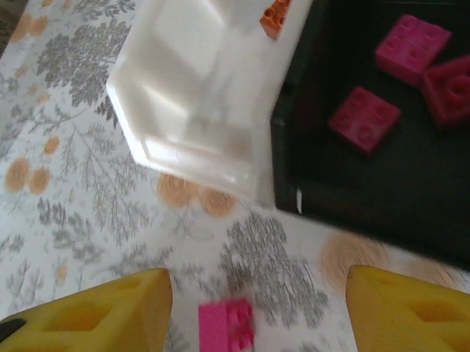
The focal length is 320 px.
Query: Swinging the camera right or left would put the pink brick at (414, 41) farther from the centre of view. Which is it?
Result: left
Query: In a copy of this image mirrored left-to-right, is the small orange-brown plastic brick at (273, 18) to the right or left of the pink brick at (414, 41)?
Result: right
